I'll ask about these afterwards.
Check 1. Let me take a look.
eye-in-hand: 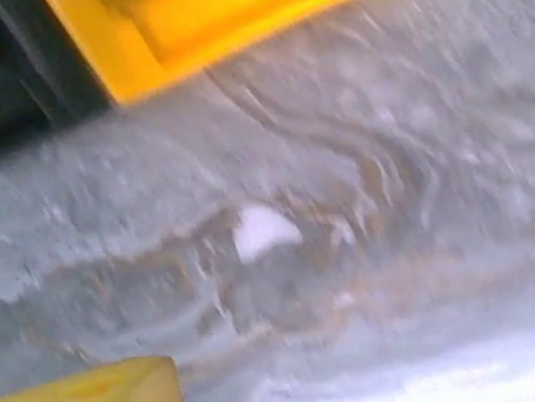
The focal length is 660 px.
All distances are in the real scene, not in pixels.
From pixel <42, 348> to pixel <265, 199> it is 8.3 cm.
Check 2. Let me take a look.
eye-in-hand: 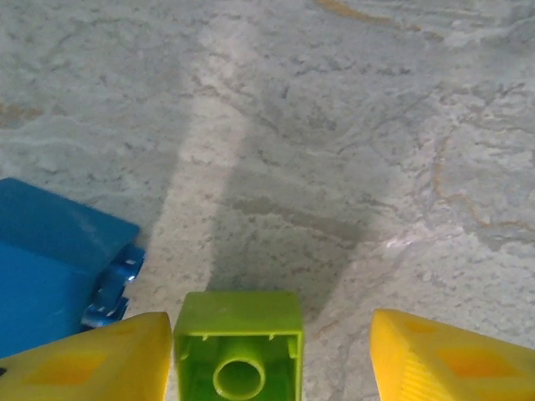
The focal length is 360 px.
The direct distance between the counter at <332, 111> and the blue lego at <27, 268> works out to 8.1 cm.
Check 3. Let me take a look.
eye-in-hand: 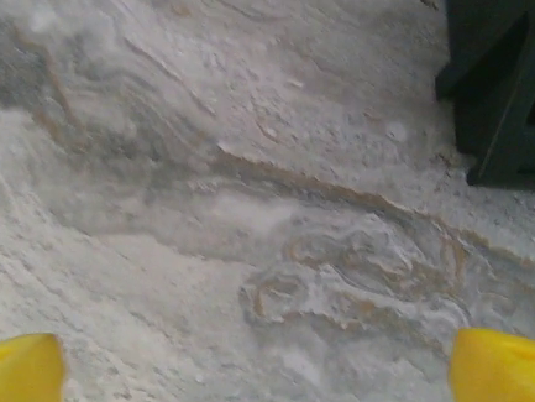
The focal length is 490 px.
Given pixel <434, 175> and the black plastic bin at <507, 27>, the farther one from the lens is pixel <434, 175>.
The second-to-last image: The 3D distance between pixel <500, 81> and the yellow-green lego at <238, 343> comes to 9.8 cm.
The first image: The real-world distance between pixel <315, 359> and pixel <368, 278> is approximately 3.2 cm.
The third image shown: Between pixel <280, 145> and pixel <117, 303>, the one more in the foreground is pixel <117, 303>.
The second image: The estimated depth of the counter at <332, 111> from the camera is 9.8 cm.
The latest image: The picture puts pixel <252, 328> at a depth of 19.7 cm.
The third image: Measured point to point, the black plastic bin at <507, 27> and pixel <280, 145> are 10.2 cm apart.
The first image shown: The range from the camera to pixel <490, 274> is 23.3 cm.
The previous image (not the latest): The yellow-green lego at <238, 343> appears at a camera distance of 9.3 cm.
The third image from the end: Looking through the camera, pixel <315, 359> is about 23.0 cm away.
